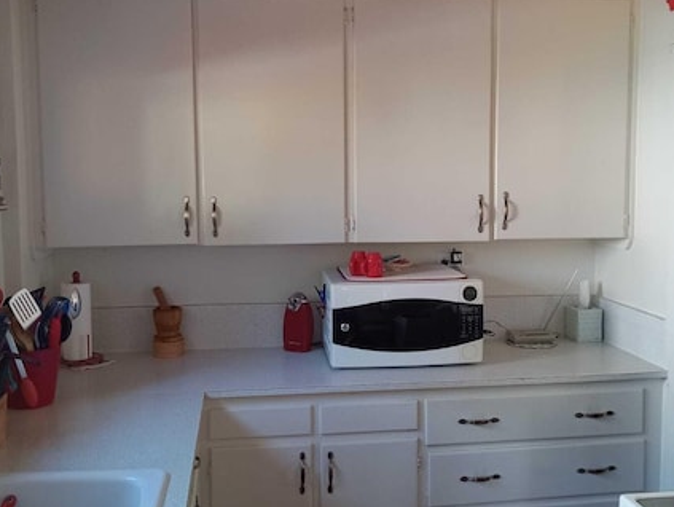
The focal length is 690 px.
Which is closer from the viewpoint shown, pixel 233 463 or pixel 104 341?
pixel 233 463

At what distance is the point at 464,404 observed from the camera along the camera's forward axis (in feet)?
7.46

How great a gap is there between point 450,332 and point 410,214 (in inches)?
17.6

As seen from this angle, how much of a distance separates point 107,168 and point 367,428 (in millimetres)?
1234

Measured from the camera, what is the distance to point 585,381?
91.6 inches

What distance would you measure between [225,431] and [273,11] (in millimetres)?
1405

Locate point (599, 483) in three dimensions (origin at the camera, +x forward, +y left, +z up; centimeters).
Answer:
(238, -91, -80)

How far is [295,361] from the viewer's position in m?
2.49

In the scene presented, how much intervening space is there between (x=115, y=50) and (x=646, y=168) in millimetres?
1912

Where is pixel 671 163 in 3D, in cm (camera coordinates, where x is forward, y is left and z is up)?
(233, -114, 31)

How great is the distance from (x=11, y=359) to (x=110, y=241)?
618 millimetres

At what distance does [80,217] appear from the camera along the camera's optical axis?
2.36 meters

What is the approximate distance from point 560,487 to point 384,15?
1737 mm

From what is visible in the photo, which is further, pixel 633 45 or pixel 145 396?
pixel 633 45

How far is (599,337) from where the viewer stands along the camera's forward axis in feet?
9.02

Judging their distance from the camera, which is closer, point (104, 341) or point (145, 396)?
point (145, 396)

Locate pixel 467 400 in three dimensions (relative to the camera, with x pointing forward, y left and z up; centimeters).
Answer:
(227, -43, -49)

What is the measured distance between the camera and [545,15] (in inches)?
97.0

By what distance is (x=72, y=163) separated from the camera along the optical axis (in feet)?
7.66

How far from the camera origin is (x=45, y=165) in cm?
232

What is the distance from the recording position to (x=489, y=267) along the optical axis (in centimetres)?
284
